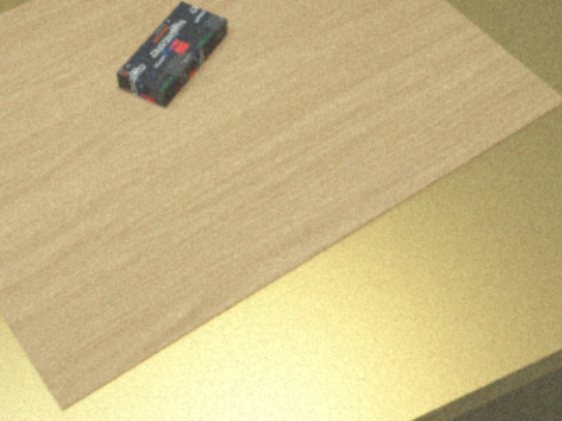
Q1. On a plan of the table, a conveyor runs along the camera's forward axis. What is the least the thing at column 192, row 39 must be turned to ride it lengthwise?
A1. About 29°.

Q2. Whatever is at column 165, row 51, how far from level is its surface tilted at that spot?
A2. About 0°.

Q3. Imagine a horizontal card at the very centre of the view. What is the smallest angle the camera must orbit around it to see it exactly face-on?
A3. About 36°.

